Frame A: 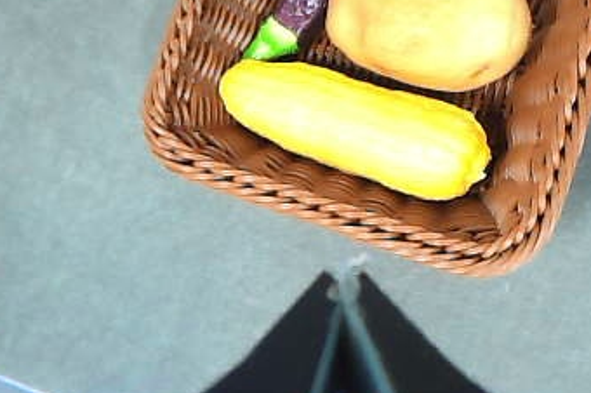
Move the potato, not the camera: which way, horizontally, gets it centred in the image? Left
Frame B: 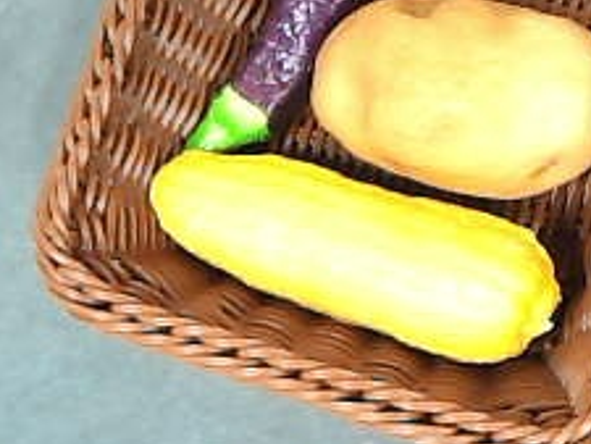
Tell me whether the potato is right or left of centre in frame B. Right
